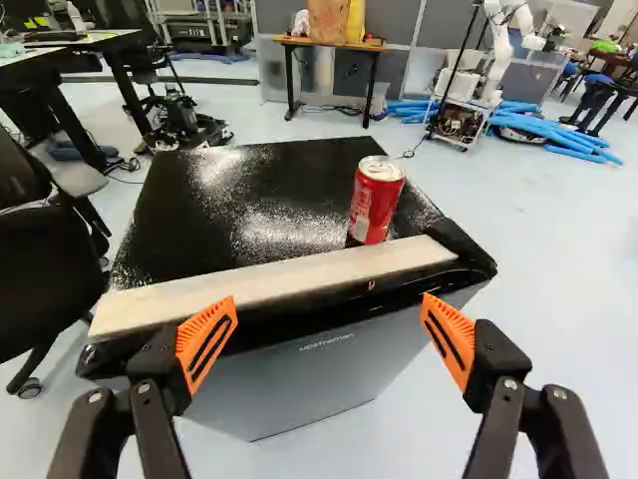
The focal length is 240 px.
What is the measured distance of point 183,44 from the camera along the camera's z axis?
4213mm

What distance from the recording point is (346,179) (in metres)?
0.440

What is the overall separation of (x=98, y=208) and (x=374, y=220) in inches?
76.87

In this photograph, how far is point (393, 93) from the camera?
277.6cm

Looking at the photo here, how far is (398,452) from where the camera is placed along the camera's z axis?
78.4cm

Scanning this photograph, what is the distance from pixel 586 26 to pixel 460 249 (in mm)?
4112

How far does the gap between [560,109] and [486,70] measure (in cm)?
252.1

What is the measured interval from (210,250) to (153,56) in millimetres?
2933

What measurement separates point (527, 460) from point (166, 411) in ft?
4.013

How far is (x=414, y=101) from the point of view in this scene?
2.791 m

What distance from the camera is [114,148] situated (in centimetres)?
186.1

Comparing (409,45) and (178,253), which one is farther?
(409,45)

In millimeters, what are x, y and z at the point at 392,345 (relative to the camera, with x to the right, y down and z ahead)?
(107, 159, 396)

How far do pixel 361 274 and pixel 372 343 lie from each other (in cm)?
12.5

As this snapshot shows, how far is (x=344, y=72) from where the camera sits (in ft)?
8.950

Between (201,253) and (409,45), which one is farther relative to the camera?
(409,45)

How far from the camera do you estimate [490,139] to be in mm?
2690

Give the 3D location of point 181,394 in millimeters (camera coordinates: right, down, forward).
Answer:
(-73, 72, 118)

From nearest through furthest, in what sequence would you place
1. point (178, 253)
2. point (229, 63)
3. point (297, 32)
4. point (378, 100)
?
1. point (178, 253)
2. point (297, 32)
3. point (378, 100)
4. point (229, 63)

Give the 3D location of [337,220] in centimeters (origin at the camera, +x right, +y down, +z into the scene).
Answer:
(1.5, -4.6, 36.1)

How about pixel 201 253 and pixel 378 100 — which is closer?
pixel 201 253

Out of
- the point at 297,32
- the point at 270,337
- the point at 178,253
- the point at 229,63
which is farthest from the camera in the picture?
the point at 229,63

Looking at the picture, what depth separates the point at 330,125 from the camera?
265.4 cm
